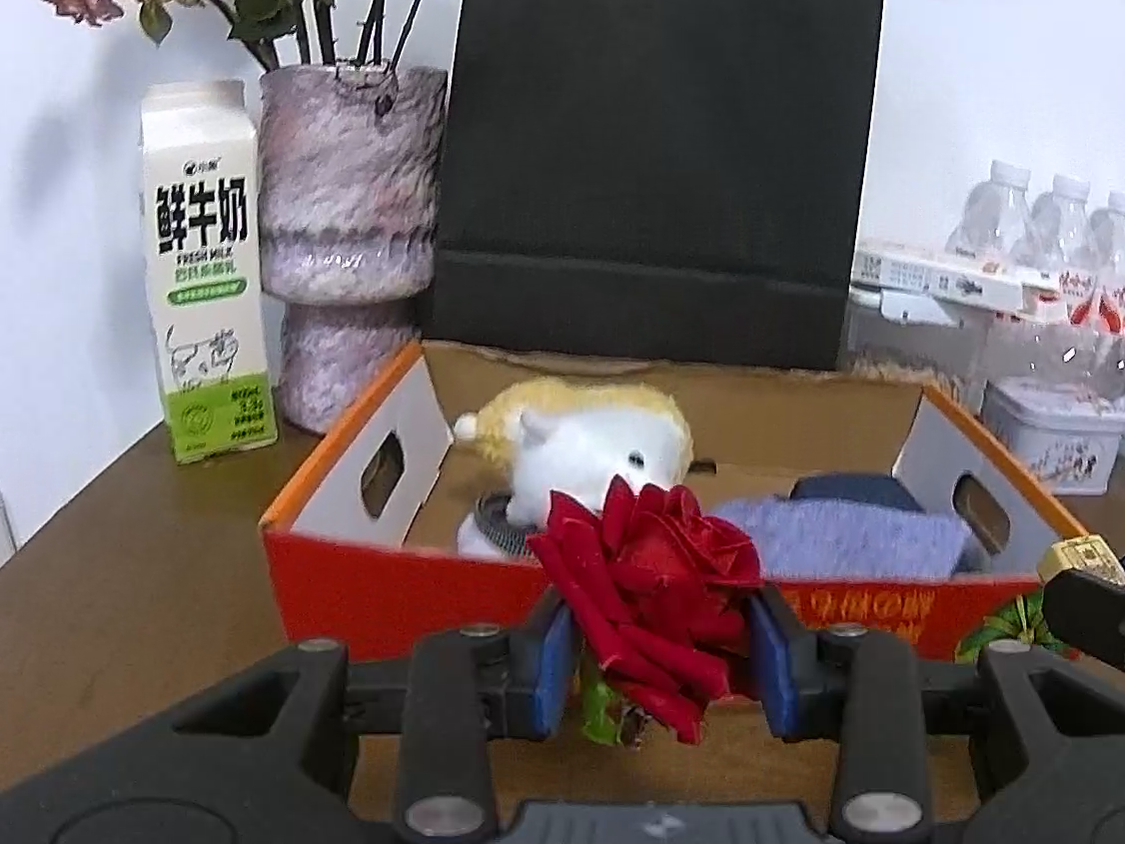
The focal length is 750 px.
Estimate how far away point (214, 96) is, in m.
0.366
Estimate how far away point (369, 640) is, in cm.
24.4
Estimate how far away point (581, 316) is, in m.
0.444
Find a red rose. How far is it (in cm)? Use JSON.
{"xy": [655, 576], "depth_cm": 13.3}
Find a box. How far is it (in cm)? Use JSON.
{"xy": [367, 490], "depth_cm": 32.2}
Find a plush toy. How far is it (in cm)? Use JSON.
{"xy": [550, 431], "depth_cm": 27.0}
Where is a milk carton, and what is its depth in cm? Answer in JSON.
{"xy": [200, 143], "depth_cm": 35.0}
